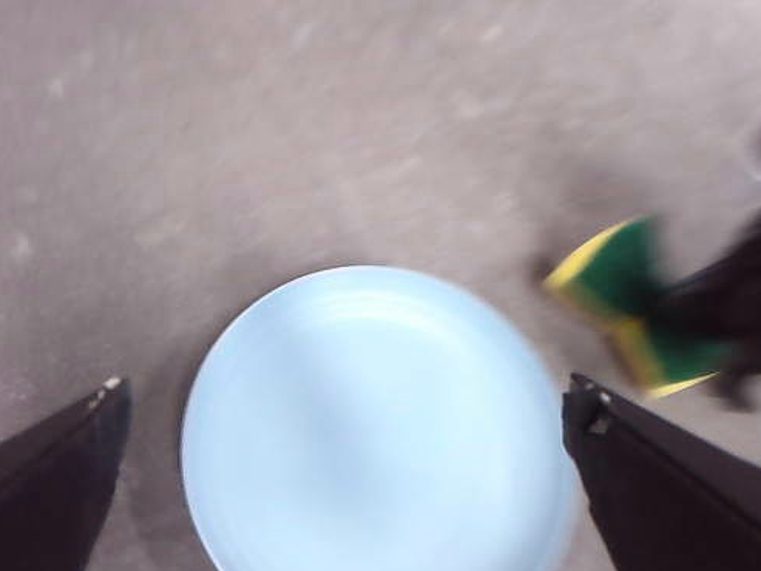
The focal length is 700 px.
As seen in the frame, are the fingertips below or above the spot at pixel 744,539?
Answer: above
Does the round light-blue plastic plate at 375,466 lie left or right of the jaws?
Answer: right
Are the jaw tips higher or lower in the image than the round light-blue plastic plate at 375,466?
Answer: higher
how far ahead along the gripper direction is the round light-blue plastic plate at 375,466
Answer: 0.193 metres
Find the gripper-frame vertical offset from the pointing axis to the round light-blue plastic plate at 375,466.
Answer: down by 0.161 metres
